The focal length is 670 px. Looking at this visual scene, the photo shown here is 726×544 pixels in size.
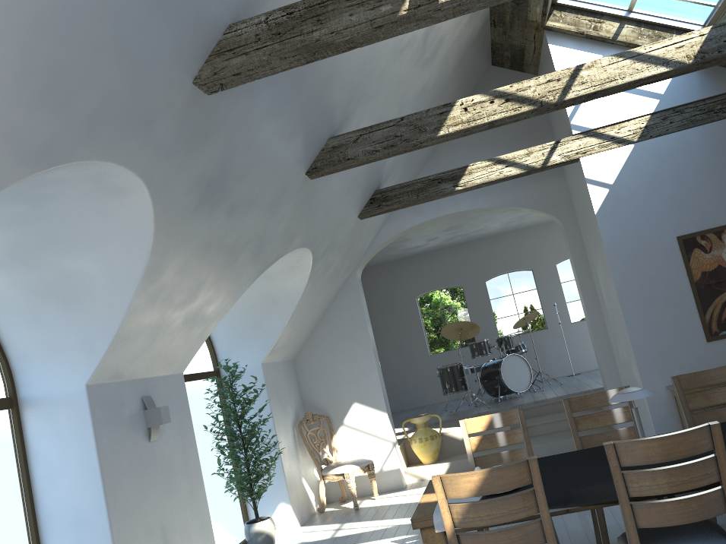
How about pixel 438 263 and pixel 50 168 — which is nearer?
pixel 50 168

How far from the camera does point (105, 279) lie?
161 inches

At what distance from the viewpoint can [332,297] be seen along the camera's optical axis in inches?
329

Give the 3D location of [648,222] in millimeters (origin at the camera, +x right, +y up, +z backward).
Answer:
(2795, 488, -6612)

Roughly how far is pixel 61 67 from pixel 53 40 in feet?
0.41

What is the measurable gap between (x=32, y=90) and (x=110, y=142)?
57cm

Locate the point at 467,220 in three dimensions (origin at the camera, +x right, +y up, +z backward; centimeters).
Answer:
(169, 83, -1096)

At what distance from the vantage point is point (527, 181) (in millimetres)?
8135

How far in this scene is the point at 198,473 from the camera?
538cm

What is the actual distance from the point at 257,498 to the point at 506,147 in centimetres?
494

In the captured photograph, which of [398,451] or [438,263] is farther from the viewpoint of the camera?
[438,263]

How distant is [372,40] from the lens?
3359 millimetres

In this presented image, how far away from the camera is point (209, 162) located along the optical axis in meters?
3.95

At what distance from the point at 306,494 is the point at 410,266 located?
6612 millimetres

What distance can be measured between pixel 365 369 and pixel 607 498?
5.26 metres

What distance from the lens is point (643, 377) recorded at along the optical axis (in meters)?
6.49

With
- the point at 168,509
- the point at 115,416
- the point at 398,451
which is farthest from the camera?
the point at 398,451

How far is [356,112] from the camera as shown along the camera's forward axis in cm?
546

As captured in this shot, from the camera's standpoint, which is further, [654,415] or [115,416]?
[654,415]

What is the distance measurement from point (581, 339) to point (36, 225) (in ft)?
35.9

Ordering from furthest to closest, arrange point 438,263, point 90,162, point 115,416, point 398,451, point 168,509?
point 438,263
point 398,451
point 168,509
point 115,416
point 90,162

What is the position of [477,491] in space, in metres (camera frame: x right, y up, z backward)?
(0.49, -0.95, -2.89)

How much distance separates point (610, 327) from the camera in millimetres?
7486
